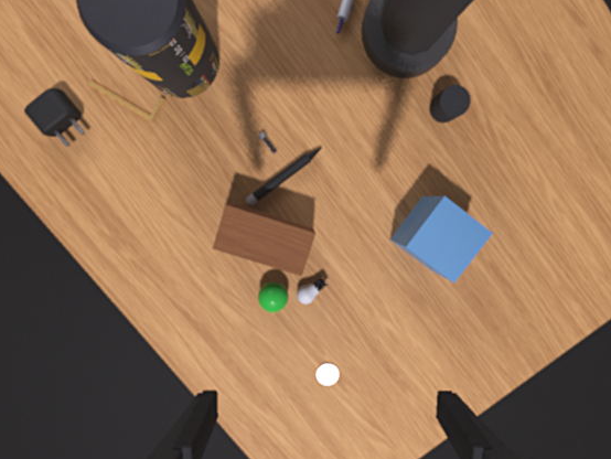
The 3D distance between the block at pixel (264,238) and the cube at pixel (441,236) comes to 16.0 cm.
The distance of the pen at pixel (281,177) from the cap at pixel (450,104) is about 17.6 cm.
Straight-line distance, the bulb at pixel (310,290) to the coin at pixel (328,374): 10.1 cm.
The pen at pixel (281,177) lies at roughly 35.1 cm from the camera.
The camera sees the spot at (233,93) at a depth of 35.3 cm.
